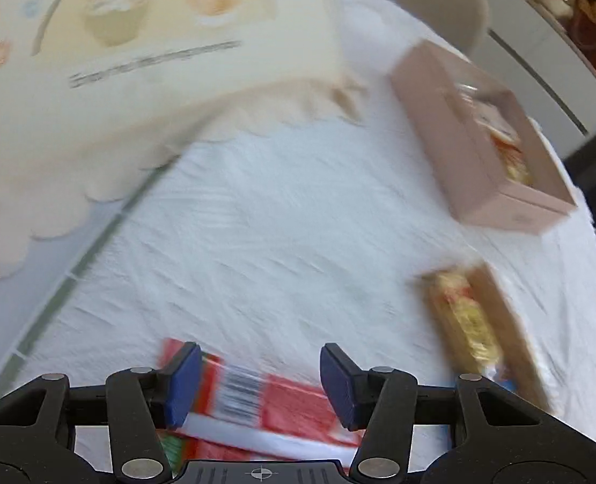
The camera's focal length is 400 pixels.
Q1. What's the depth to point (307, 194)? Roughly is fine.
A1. 28 centimetres

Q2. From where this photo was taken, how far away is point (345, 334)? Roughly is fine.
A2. 24 centimetres

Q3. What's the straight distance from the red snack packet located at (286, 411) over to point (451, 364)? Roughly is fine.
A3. 15 centimetres

